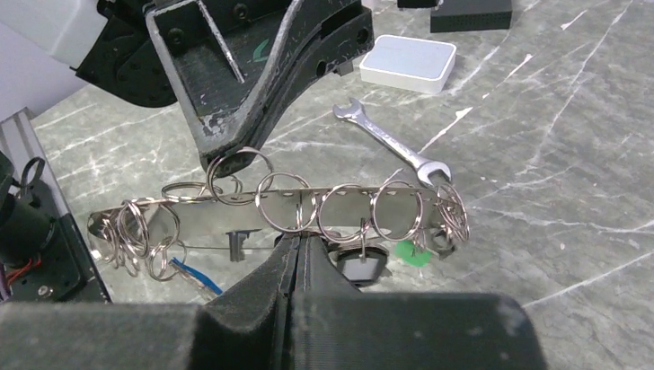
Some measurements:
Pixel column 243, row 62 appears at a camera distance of 153 mm.
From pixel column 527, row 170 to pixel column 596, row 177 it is 59 mm.
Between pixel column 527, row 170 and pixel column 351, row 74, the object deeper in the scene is pixel column 351, row 74.
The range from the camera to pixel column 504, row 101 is 444 mm.
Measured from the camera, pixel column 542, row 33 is 495 mm away.
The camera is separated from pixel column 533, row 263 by 336 mm.
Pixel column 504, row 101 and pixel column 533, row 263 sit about 196 mm from each other.
